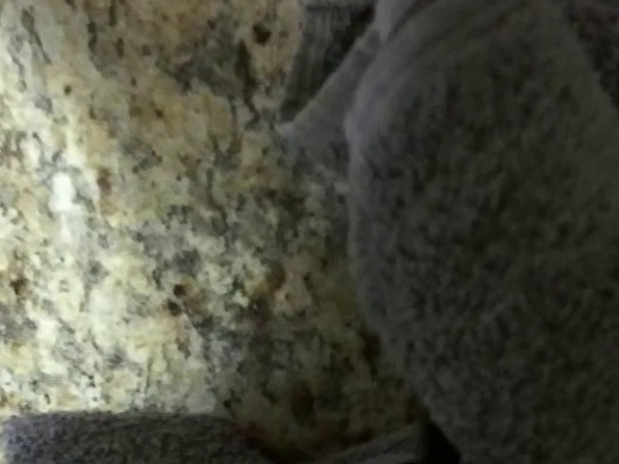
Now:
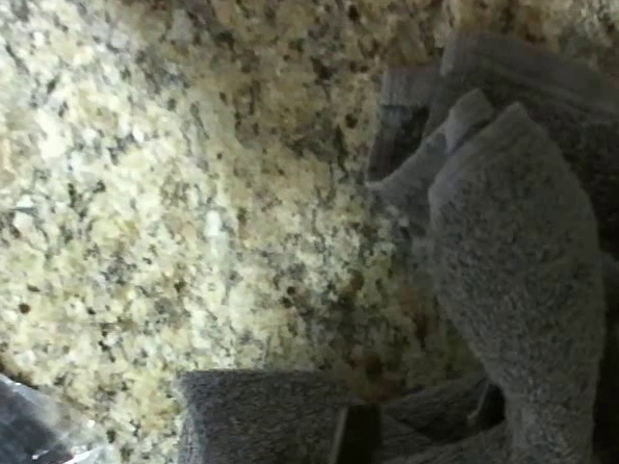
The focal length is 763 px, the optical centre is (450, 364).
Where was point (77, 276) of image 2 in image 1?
out of view
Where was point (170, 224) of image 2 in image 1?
[0, 193]
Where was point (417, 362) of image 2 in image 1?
[366, 395]
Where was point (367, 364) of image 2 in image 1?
[293, 398]
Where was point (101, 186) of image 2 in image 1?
out of view
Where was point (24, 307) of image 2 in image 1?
out of view
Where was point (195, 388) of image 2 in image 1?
[19, 443]
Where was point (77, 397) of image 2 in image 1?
out of view
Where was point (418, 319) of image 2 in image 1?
[366, 333]
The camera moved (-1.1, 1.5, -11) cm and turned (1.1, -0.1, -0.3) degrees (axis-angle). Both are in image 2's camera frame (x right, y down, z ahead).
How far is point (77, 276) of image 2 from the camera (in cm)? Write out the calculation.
In image 1: out of view, so can't triangulate
Depth ≈ 35.2 cm
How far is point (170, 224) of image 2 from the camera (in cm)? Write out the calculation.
In image 1: (0, 193)
Lens distortion: small
Corrected for the turn = (0, 193) rotated by (-1.1, 0.1, 0.3) degrees = (5, 206)
Shift in x = 5 − 170 = -165 px
Pixels from centre = 5 − 450 = -445 px
Depth = (focal length × move right − pixels from centre × move ahead) / shift = (763 × (-1.1) − (-445) × (-11)) / (-165) = (-839.3 − 4895) / (-165) = -5734.3 / (-165) = 34.8 cm
